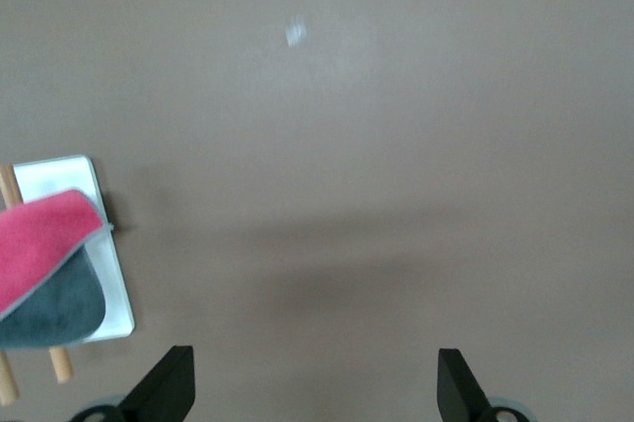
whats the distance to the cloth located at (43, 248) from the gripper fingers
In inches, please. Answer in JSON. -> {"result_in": 15.9}
